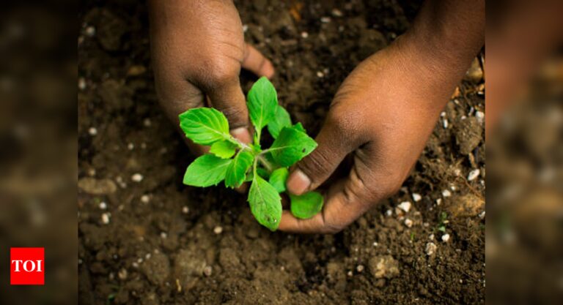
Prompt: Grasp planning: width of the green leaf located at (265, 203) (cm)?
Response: 2 centimetres

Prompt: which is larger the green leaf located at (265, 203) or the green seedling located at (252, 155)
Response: the green seedling

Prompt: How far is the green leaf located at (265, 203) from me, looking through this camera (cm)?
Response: 53 centimetres

